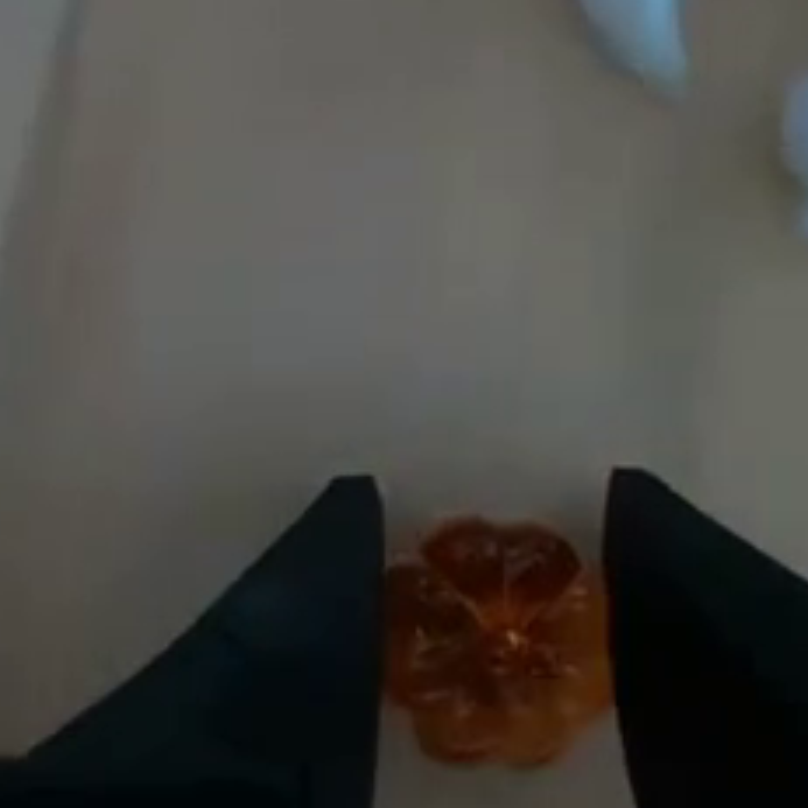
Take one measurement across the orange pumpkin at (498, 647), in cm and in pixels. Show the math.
Actual size ≈ 2.1 cm
Opposite edges: (498, 522), (498, 764)
Size in pixels = 764 − 522 = 242 px
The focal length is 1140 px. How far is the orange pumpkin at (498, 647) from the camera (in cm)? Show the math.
Depth = focal length × actual size / size in pixels = 1140 × 2.1 / 242 = 9.9 cm
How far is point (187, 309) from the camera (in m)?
0.110
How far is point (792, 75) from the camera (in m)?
0.119
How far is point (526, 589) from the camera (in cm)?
10.2
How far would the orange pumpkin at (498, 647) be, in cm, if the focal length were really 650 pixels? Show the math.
Depth = focal length × actual size / size in pixels = 650 × 2.1 / 242 = 5.6 cm
